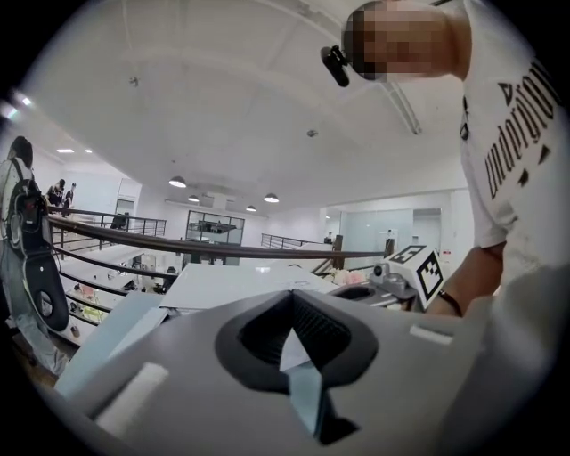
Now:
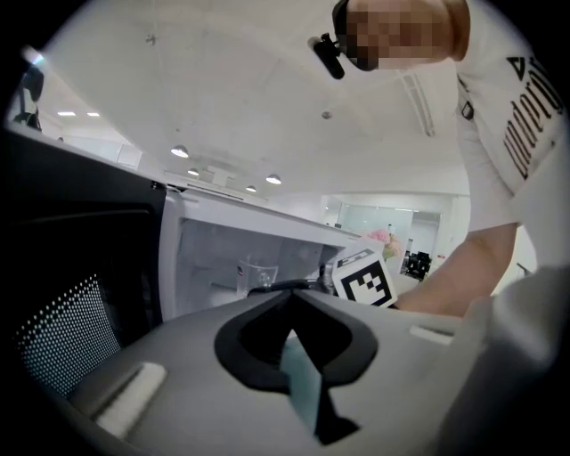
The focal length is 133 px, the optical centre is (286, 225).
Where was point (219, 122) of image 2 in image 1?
[212, 150]
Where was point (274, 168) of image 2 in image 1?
[271, 187]
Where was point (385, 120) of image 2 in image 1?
[369, 127]
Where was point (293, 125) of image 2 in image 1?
[282, 145]
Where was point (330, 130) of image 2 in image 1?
[318, 144]
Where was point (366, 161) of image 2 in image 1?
[357, 169]
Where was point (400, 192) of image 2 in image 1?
[395, 195]
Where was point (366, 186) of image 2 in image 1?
[361, 194]
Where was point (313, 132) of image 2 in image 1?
[302, 148]
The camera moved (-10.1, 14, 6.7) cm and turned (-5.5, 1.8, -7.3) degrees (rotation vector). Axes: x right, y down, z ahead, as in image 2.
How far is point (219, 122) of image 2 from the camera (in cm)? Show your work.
Match in image 1: (212, 150)
Lens distortion: too large to triangulate
Depth ≈ 323.5 cm
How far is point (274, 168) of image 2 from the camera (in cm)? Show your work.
Match in image 1: (271, 187)
Lens distortion: small
With the camera's turn undone = (271, 187) rotated by (5.5, -1.8, 7.3) degrees = (272, 171)
Disparity in y = 171 - 168 = 3 px, too small to triangulate
Depth ≈ 562.8 cm
